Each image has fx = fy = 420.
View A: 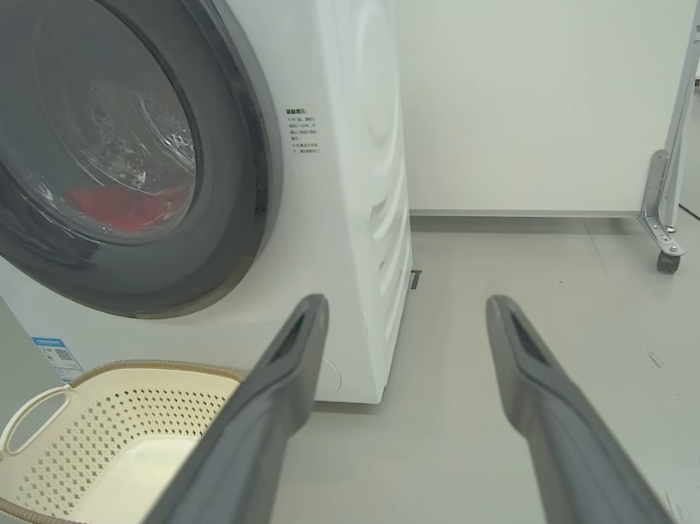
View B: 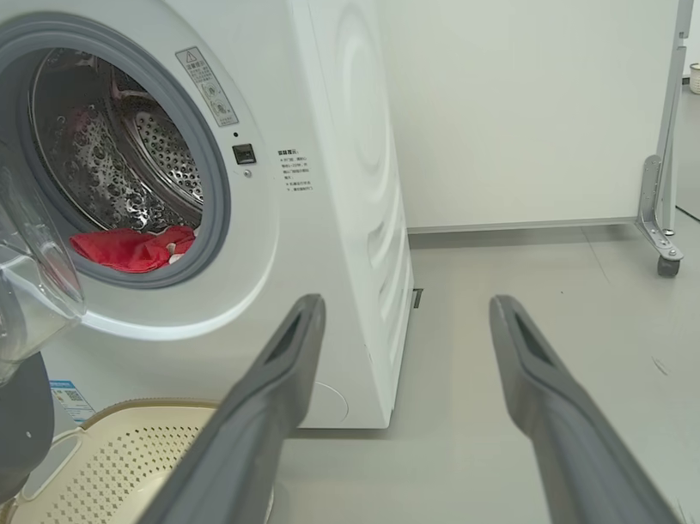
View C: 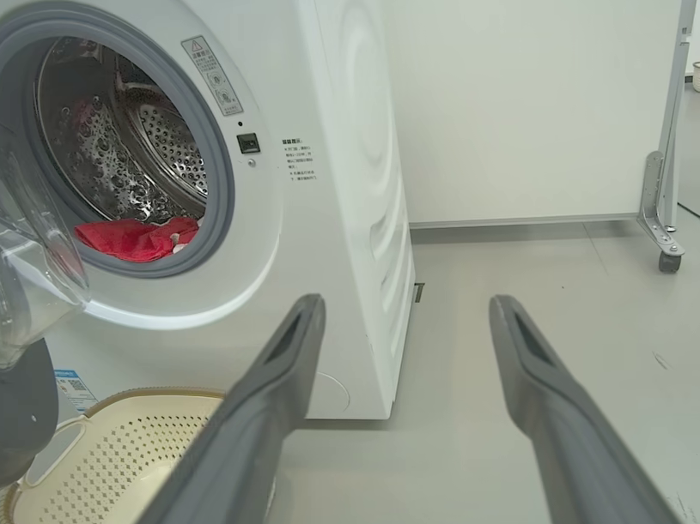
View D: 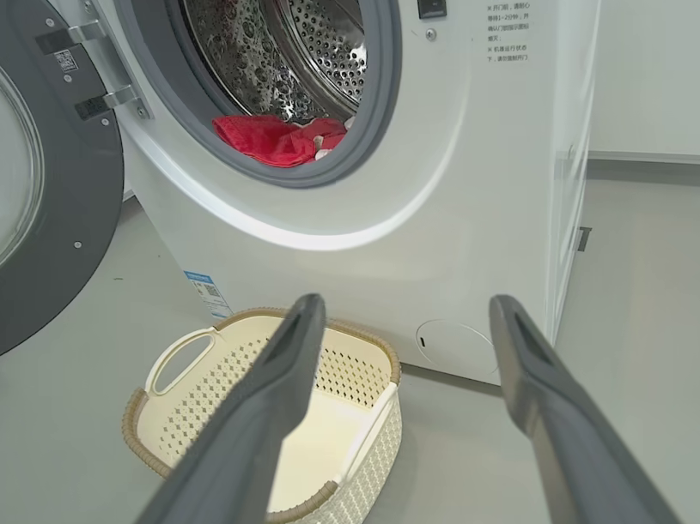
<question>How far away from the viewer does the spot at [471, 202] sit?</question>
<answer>Approx. 14.1 in</answer>
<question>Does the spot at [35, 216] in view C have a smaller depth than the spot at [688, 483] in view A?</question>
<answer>Yes</answer>
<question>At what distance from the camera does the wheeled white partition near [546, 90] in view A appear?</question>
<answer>Approx. 32.5 in</answer>
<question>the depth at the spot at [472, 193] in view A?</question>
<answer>Approx. 39.1 in</answer>
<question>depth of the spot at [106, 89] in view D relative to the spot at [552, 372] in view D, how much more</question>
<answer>Approx. 15.7 in</answer>
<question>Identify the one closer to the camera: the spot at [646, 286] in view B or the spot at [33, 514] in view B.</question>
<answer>The spot at [33, 514] in view B</answer>
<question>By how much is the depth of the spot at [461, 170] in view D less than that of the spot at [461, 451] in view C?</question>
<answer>8.9 in</answer>
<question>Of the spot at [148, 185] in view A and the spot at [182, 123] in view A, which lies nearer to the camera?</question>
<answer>The spot at [182, 123] in view A</answer>
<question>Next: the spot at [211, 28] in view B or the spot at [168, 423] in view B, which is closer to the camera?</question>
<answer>The spot at [211, 28] in view B</answer>
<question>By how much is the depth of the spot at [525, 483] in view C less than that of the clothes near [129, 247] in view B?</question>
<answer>3.8 in</answer>
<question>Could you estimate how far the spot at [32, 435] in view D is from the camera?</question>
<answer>Approx. 25.9 in</answer>
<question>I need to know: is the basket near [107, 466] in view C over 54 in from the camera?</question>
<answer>No</answer>
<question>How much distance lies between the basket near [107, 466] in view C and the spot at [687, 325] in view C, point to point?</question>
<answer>Approx. 37.4 in</answer>
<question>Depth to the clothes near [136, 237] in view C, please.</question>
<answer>Approx. 24.2 in</answer>
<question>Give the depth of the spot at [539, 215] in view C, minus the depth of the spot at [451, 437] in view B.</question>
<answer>15.0 in</answer>
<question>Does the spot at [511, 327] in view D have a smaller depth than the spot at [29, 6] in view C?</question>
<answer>Yes</answer>
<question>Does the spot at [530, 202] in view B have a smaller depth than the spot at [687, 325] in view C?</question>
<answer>No</answer>
